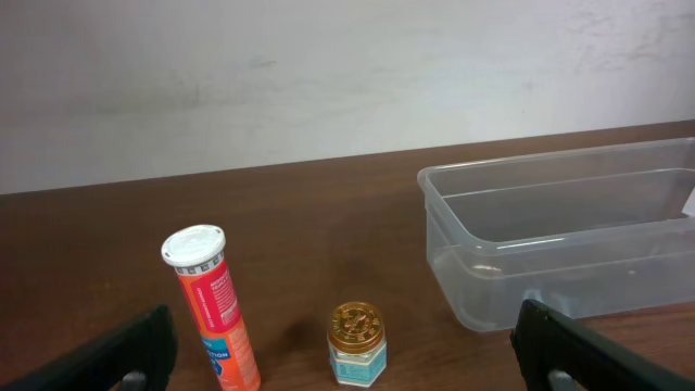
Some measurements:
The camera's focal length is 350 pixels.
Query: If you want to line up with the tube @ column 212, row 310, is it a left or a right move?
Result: Left
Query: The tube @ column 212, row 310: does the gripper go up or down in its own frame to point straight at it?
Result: Down
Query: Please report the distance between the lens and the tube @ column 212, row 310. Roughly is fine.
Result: About 21 cm
